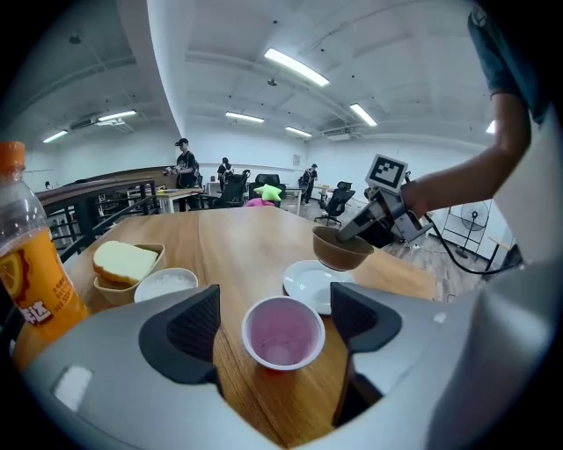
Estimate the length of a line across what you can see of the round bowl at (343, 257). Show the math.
Physical span ≈ 9.1 cm
Edge pixels: (313, 241), (365, 260)
Span in the image = √((365 - 313)² + (260 - 241)²) = 55 px
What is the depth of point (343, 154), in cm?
510.3
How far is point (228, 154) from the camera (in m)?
5.066
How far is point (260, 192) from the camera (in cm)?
167.1
